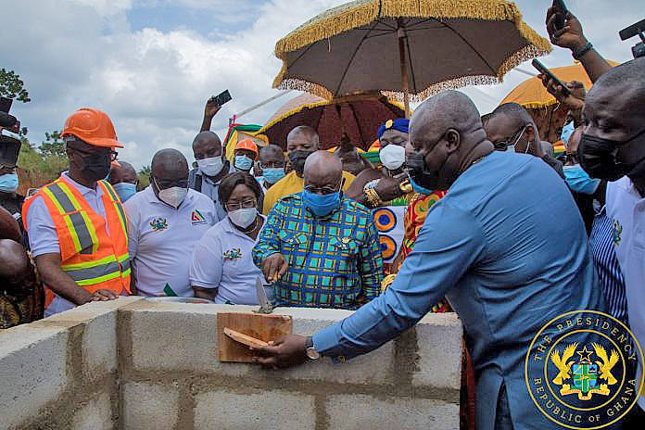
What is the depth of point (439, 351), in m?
2.115
